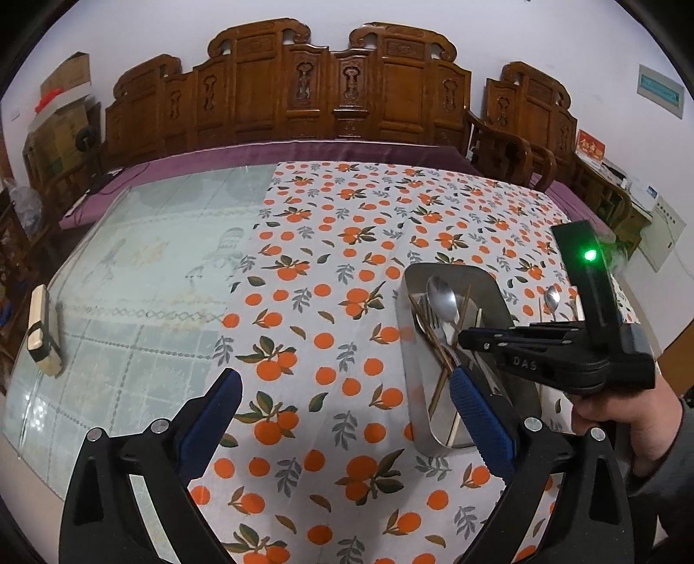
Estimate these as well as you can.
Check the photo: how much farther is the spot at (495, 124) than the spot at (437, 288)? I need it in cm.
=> 76.1 cm
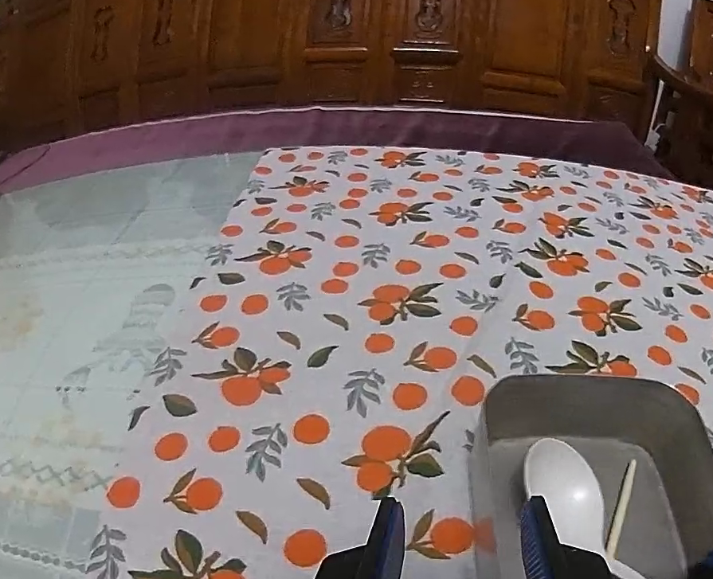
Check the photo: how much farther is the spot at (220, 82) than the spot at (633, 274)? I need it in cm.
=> 81.1 cm
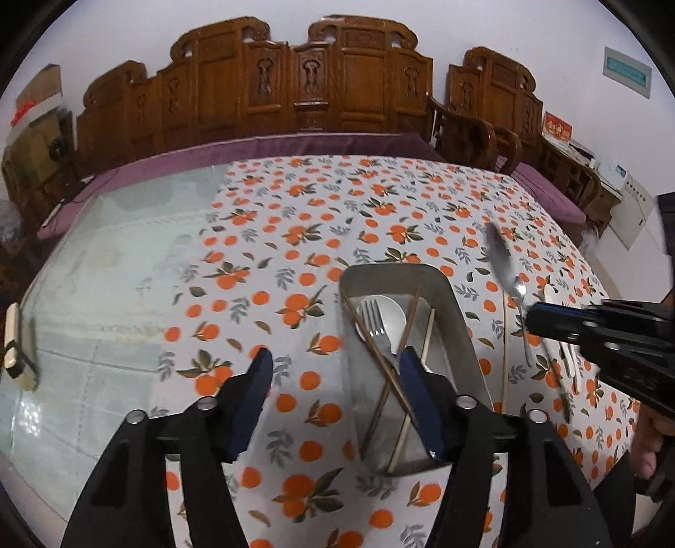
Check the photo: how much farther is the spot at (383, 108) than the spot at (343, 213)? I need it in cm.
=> 59.2 cm
